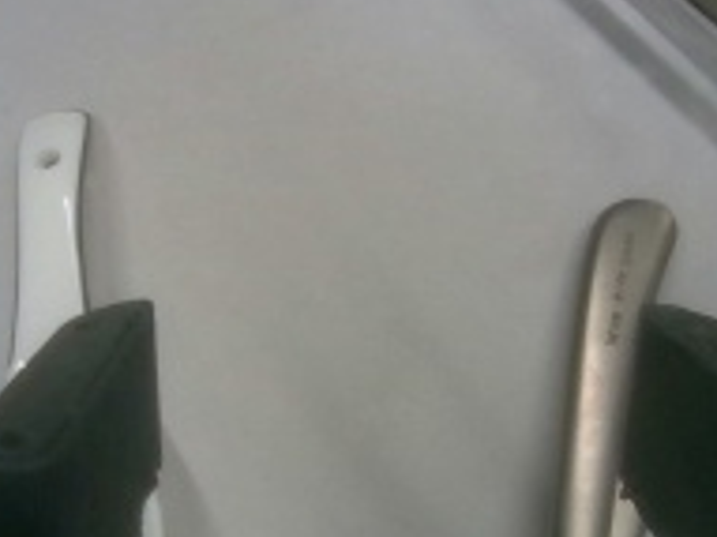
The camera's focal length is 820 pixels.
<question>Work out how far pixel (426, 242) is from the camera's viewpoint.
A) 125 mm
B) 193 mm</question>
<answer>B</answer>
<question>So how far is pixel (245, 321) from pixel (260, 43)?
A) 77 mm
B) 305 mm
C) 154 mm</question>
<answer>A</answer>
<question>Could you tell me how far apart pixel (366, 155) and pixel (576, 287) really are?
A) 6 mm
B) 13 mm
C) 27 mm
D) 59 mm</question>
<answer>D</answer>
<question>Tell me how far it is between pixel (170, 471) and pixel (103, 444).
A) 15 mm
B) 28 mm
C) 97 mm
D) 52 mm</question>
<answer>C</answer>
